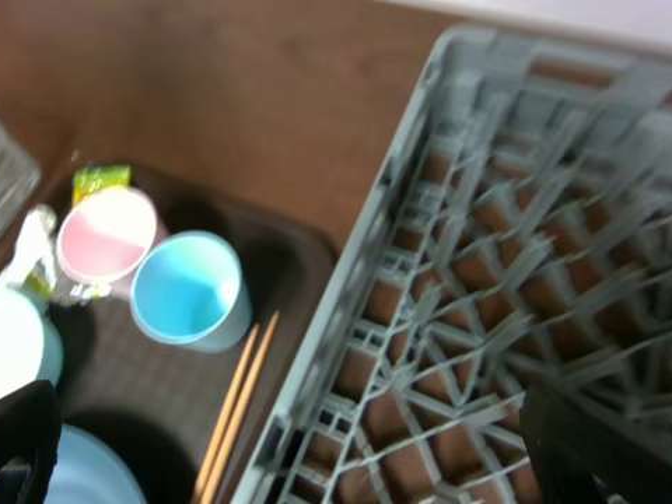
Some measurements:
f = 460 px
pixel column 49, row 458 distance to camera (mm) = 86
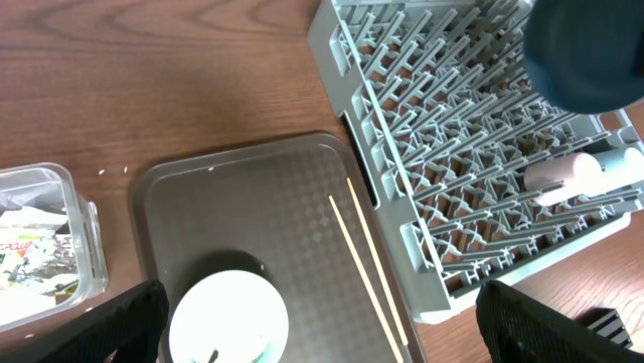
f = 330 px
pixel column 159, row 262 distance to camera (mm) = 381
